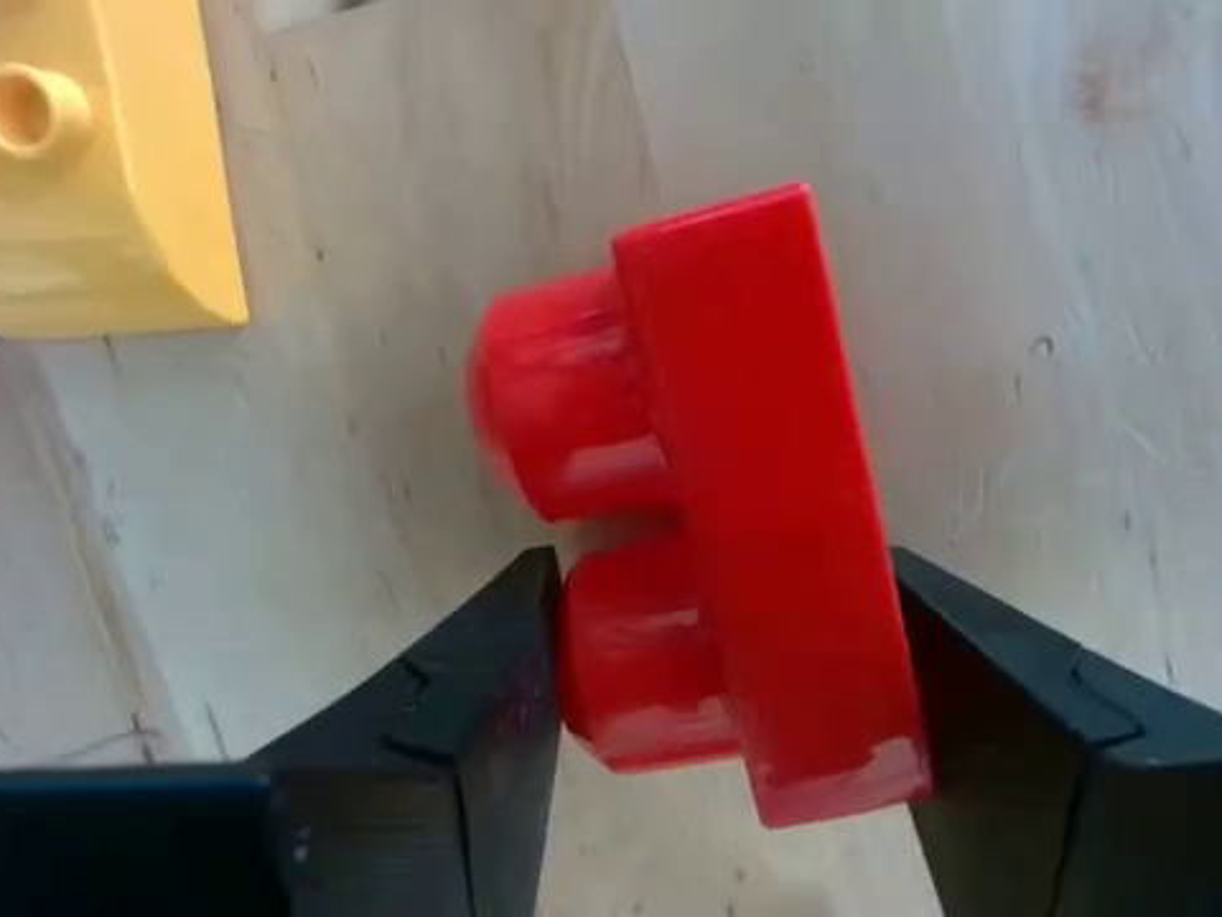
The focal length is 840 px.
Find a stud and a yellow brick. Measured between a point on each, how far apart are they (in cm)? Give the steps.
Stud: at (594, 676), depth ≈ 8.9 cm
Yellow brick: at (49, 154), depth ≈ 8.7 cm
Difference across the image ≈ 8.0 cm
Depth difference = 8.9 - 8.7 = 0.2 cm
Distance = √(difference across the image² + depth difference²) = √(8.0² + 0.2²) = 8.0 cm
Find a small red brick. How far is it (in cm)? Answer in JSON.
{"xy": [719, 485], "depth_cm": 7.9}
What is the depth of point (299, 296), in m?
0.11
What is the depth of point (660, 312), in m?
0.08
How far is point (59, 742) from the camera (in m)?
0.13
